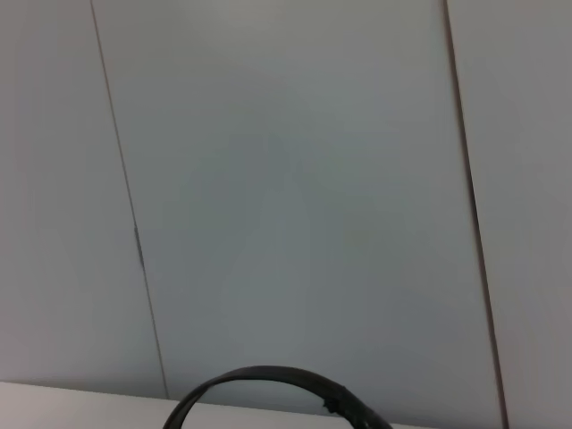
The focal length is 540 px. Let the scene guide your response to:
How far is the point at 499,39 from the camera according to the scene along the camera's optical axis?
409 mm

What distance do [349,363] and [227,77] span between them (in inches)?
12.05

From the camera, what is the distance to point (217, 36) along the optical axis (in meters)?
0.537

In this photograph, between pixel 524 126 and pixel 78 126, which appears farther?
pixel 78 126

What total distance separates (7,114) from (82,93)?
0.137 metres

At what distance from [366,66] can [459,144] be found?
10.4 cm

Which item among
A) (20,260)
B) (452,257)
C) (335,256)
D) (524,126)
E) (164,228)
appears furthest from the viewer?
(20,260)

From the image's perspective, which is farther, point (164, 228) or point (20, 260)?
point (20, 260)

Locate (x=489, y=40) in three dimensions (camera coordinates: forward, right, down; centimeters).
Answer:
(41.2, 14.9, -13.2)

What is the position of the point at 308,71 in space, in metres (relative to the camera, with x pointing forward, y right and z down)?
(0.494, 0.015, -0.131)

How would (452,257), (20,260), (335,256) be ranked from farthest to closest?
1. (20,260)
2. (335,256)
3. (452,257)

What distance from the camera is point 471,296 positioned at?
456mm

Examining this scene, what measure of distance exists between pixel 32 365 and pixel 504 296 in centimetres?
64.4

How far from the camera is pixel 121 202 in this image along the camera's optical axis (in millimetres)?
644

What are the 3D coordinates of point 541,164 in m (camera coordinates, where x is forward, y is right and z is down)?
(0.410, 0.187, -0.038)

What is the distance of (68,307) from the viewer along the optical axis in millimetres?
715

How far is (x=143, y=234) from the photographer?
0.635m

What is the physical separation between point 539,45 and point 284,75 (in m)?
0.217

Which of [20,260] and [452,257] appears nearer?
[452,257]

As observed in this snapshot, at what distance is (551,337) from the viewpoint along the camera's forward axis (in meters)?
0.428

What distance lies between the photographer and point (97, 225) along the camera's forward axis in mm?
667

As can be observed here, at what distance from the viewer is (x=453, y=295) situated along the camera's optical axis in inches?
18.22

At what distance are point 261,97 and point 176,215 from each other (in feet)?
0.569
